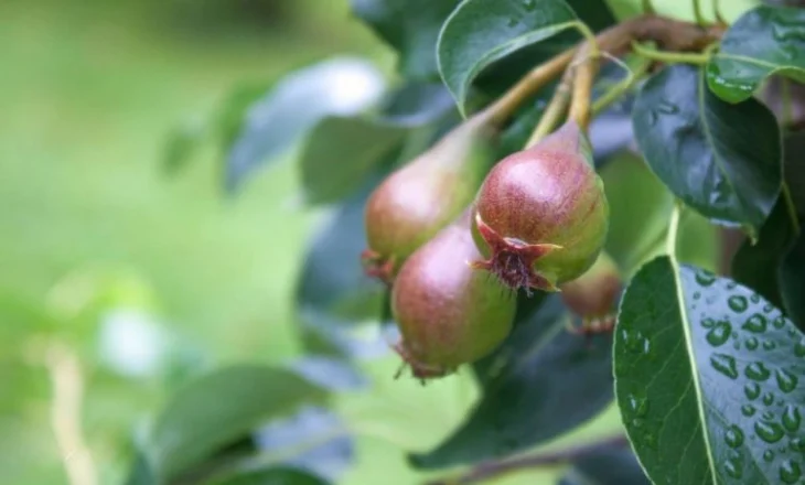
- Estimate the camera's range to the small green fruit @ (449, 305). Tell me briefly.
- Roughly 33.1 cm from the viewpoint.
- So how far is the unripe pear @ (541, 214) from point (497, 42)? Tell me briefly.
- Close to 5.9 cm.
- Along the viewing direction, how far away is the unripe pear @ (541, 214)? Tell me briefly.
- Approximately 30.9 cm.
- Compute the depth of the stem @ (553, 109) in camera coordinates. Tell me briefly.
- 34.3 cm or so.
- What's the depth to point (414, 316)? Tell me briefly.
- Approximately 33.5 cm.
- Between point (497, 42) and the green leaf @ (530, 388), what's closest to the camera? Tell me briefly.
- It looks like point (497, 42) is nearer.
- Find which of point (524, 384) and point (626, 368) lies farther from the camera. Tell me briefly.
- Point (524, 384) is the more distant one.
